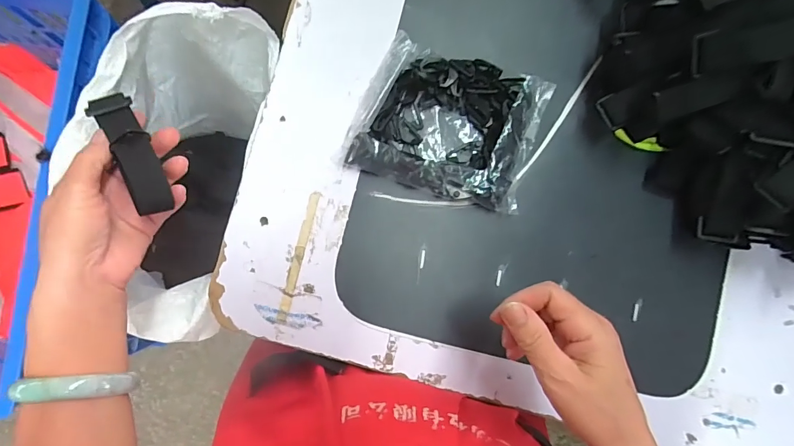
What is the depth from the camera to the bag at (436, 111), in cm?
39.8
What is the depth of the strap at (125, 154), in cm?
30.6
